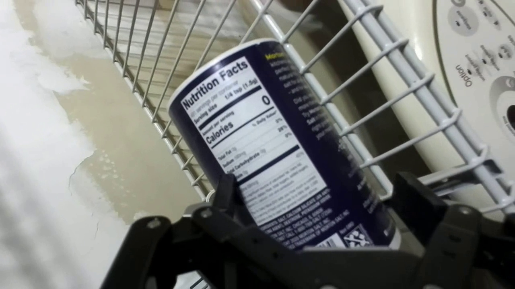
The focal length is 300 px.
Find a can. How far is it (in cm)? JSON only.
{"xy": [251, 119], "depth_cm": 15.0}
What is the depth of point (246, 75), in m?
0.153
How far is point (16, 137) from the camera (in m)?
0.336
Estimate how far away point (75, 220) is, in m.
0.328
